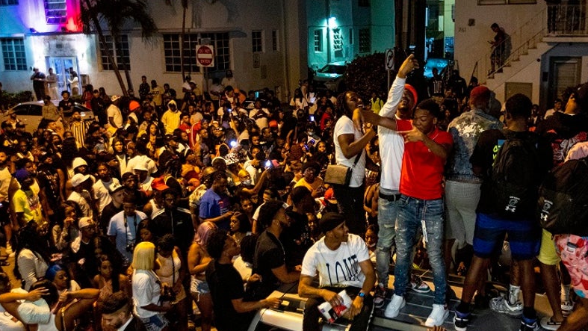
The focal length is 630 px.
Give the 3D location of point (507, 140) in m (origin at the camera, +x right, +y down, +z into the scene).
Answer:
(1.62, -0.19, 4.69)

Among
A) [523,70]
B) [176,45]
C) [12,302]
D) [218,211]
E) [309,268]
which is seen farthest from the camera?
[176,45]

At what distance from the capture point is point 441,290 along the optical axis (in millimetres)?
4679

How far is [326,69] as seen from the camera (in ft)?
99.4

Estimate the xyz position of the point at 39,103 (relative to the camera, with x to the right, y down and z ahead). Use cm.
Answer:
(-866, -211, 2231)

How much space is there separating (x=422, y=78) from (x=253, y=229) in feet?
35.8

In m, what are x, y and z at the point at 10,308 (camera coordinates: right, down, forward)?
(-2.72, 1.39, 6.24)

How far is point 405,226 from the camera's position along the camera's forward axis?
5216mm

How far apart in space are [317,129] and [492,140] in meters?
10.1

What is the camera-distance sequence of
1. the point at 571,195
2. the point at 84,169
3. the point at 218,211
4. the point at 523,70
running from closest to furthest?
1. the point at 571,195
2. the point at 218,211
3. the point at 84,169
4. the point at 523,70

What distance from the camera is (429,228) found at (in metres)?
5.15

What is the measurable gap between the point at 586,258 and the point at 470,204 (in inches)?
46.3

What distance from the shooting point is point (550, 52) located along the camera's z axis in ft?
62.5

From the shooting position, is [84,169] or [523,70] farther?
[523,70]

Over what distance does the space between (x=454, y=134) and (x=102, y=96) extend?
19324mm

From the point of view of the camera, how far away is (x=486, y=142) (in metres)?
4.91

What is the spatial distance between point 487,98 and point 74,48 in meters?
28.0

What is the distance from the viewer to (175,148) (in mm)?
12430

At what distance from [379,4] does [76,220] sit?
106ft

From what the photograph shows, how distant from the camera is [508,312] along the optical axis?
457cm

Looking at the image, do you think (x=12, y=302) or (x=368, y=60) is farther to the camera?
(x=368, y=60)

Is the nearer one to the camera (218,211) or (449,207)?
(449,207)

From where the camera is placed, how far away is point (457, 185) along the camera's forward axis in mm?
5239
